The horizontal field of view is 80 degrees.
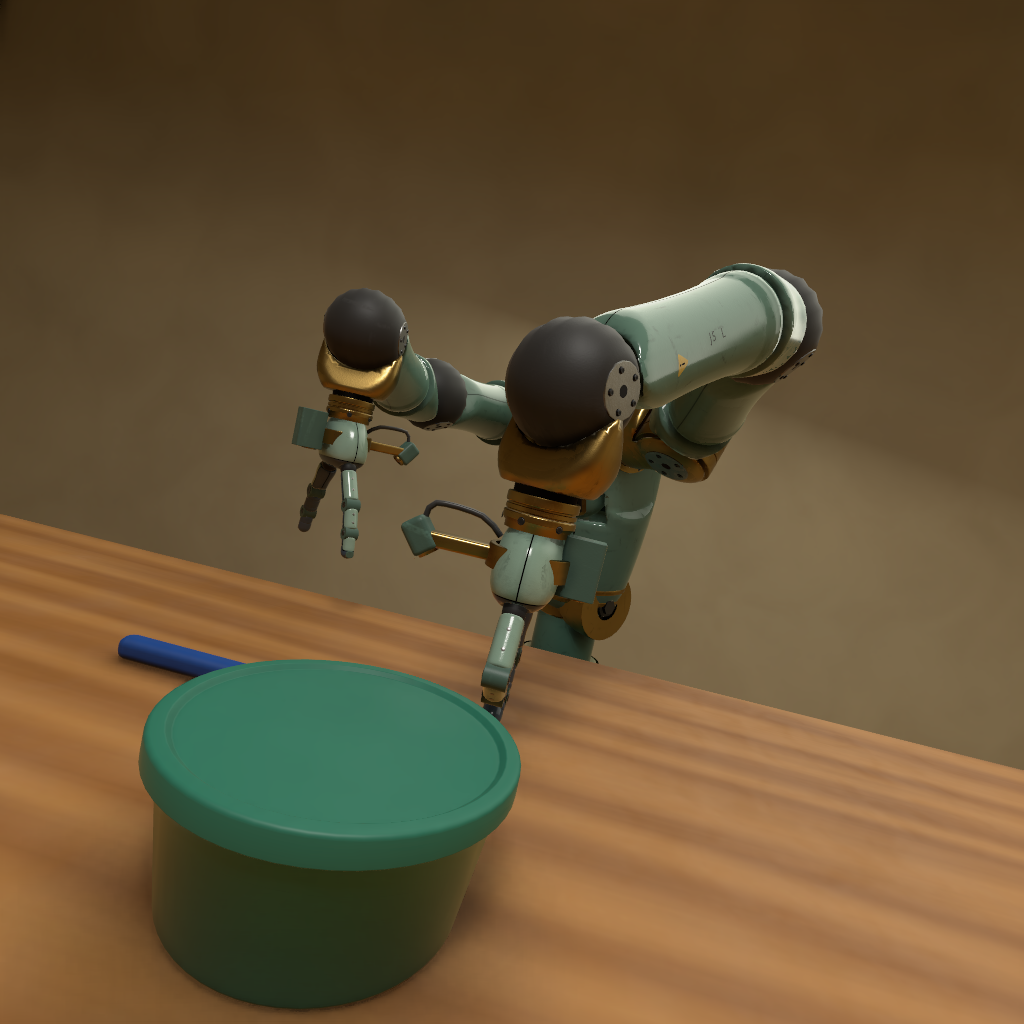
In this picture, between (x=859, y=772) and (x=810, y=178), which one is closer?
(x=859, y=772)

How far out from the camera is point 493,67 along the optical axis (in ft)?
6.52

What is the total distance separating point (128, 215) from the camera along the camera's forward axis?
215.3 centimetres

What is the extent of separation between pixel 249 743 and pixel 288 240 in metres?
2.26

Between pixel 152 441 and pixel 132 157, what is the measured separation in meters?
0.99

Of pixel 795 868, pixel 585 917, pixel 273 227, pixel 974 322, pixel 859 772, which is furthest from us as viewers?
pixel 273 227

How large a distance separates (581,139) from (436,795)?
7.261ft

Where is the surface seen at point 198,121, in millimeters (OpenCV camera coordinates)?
(-1078, -1343, 2109)

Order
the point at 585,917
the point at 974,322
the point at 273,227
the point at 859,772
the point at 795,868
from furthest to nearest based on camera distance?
1. the point at 273,227
2. the point at 974,322
3. the point at 859,772
4. the point at 795,868
5. the point at 585,917

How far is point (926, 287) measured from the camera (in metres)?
1.87

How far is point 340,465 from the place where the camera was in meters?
0.50

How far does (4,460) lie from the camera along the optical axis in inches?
88.55

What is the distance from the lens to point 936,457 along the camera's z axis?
1.89m

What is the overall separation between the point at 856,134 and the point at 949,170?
29.4 cm

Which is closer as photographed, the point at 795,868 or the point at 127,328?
the point at 795,868

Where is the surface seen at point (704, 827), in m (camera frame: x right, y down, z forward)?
(0.092, 0.150, 0.292)

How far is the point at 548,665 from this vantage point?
0.49 metres

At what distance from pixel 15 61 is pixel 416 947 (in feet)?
10.38

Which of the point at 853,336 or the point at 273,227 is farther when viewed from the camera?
the point at 273,227

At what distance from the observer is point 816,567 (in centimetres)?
193.9

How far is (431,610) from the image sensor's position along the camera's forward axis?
6.852 feet

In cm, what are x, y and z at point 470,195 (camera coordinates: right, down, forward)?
(-13.6, -103.9, 201.3)

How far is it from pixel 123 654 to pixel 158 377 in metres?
2.18
